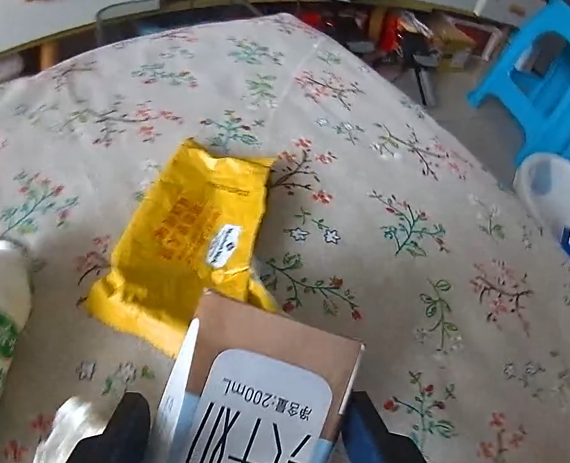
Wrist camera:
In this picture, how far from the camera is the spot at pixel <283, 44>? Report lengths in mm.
338 mm
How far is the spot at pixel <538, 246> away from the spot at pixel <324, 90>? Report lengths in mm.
202 mm
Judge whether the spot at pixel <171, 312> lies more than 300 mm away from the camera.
nope
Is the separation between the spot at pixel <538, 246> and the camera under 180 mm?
nope
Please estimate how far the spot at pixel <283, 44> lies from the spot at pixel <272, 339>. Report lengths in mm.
311 mm
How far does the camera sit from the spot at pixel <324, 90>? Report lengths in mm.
301 mm
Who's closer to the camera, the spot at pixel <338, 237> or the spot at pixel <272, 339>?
the spot at pixel <272, 339>
